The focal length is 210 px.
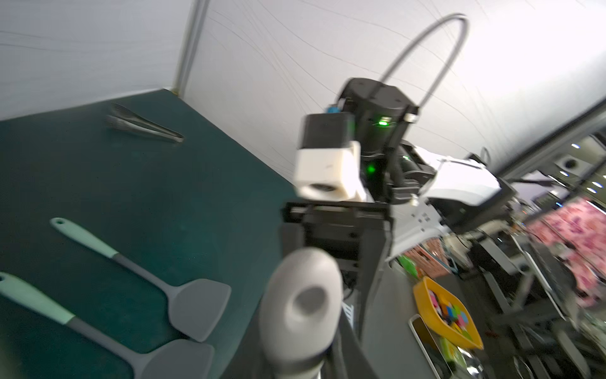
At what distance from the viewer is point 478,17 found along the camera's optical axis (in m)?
0.504

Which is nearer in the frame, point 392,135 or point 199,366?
point 392,135

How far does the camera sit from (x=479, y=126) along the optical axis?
0.602 meters

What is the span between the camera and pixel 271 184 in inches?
28.87

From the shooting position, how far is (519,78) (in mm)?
534

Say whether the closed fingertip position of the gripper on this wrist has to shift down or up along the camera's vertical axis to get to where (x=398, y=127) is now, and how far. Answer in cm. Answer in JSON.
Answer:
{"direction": "up", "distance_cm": 10.4}

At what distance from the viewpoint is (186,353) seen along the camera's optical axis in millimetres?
328

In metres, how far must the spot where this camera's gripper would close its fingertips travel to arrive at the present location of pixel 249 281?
0.425

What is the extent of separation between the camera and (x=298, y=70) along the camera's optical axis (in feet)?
2.170

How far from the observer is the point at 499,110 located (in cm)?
57.4

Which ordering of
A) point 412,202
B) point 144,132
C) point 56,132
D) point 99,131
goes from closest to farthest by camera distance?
point 412,202
point 56,132
point 99,131
point 144,132

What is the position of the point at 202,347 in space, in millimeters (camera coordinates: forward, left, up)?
(335, 154, -243)

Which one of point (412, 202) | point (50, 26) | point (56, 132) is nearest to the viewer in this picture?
point (412, 202)

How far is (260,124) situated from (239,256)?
0.454 m

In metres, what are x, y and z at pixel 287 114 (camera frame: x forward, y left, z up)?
(0.733, 0.041, 0.222)

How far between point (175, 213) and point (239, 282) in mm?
205

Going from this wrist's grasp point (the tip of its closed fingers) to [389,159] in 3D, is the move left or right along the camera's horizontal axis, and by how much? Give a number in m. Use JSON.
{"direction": "right", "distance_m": 0.102}

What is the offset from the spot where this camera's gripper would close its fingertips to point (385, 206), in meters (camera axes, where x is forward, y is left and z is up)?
(0.102, -0.079, 0.030)

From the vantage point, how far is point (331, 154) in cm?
13.7

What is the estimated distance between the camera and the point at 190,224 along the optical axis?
48.3 cm

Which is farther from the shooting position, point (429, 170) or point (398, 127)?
point (429, 170)

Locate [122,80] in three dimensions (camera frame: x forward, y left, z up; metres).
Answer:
(0.588, 0.489, 0.266)

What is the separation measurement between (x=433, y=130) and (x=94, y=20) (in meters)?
0.877

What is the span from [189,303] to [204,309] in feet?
0.092

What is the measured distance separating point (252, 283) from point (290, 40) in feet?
2.074

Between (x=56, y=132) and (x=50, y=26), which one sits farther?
(x=56, y=132)
